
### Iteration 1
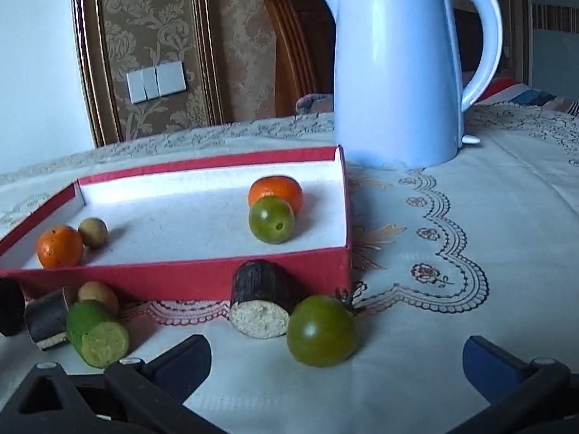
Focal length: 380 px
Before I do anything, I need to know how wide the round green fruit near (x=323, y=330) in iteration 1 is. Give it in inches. 1.3in

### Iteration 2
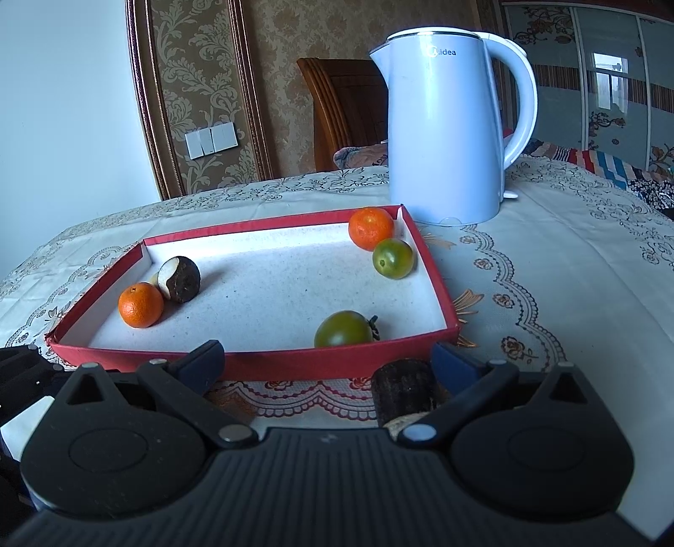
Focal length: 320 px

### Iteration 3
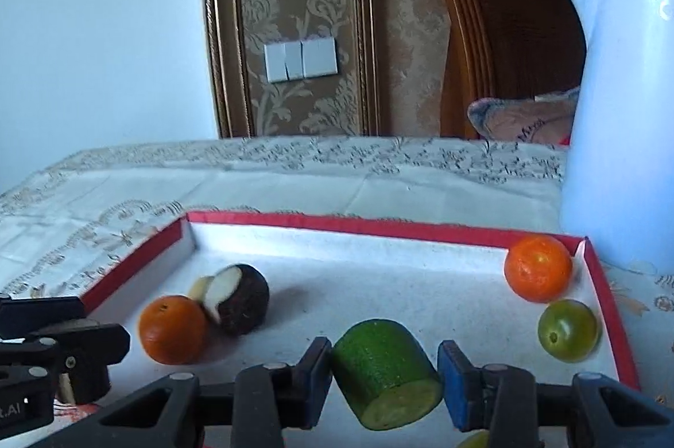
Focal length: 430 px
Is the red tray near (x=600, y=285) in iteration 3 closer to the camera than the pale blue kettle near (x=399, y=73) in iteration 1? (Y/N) Y
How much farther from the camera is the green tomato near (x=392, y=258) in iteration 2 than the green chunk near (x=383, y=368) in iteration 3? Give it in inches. 4.8in
